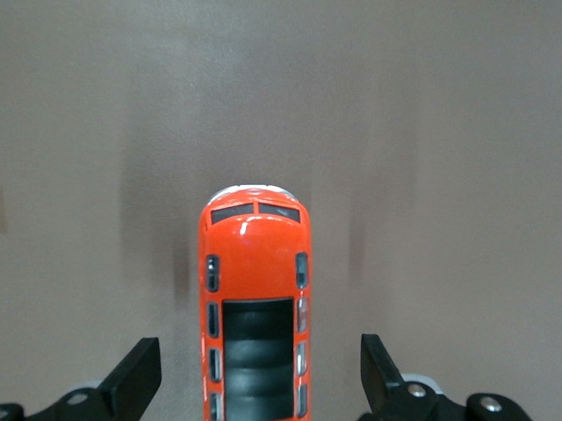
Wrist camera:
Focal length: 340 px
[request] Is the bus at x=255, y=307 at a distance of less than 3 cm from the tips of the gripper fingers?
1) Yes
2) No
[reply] 2
